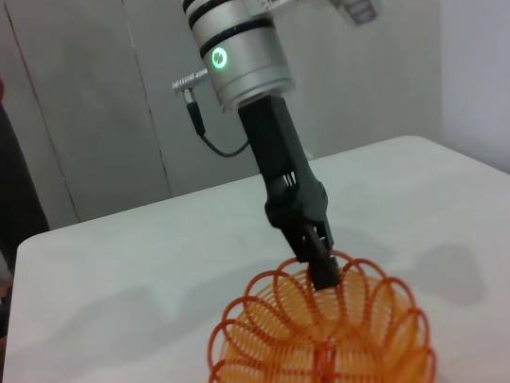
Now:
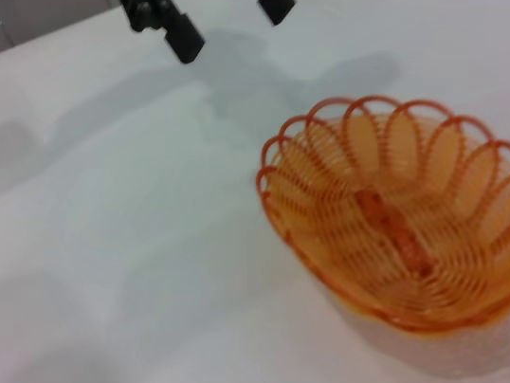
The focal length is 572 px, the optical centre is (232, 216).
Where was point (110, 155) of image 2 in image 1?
[165, 339]
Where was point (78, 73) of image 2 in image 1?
[142, 253]
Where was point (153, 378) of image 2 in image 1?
out of view
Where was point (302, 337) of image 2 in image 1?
out of view
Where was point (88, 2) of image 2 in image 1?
[147, 173]
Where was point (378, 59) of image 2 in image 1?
[425, 274]
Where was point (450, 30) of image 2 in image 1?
[493, 255]
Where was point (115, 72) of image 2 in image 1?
[176, 256]
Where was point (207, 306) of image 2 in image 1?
out of view
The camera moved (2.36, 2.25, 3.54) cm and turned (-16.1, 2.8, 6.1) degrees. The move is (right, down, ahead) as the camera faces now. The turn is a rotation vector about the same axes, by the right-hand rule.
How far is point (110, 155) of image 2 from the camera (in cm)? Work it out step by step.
In image 1: (165, 339)
Lens distortion: small
Without the rotation = (165, 339) rotated by (16.1, -2.8, -6.1) degrees = (143, 185)
Disparity in x = 143 - 110 = 33 px
Pixels from centre = 143 - 232 = -89 px
Depth = (focal length × move right - pixels from centre × move ahead) / disparity = (572 × 2.36 - (-89) × 3.54) / 33 = (1349.92 - (-315.06)) / 33 = 1664.98 / 33 = 50.5 cm
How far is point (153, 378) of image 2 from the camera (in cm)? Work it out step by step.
In image 1: out of view, so can't triangulate
Depth by eye ≈ 32.9 cm
